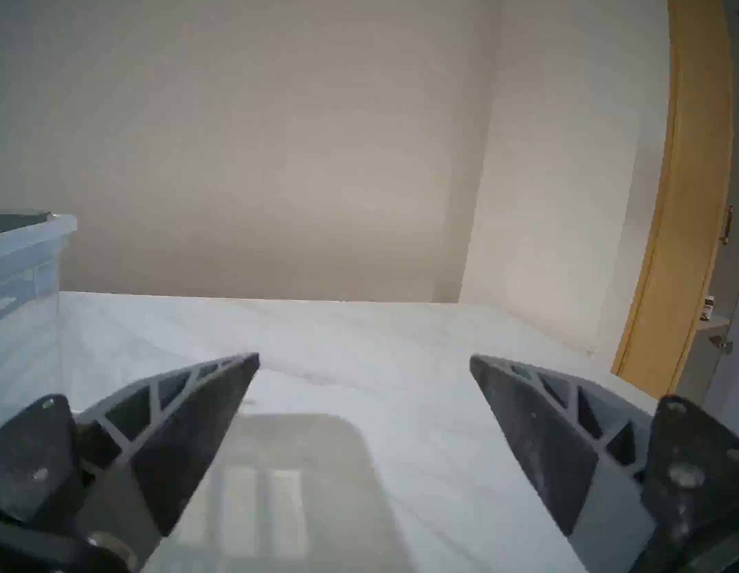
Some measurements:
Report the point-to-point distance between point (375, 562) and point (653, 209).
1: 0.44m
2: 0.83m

2

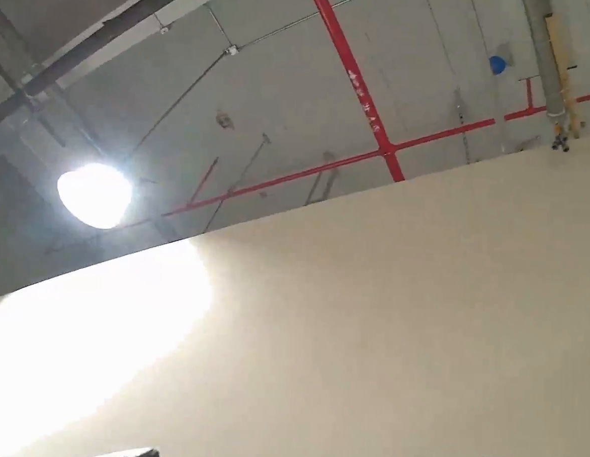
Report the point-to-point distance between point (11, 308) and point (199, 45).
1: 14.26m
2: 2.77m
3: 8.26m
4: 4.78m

2

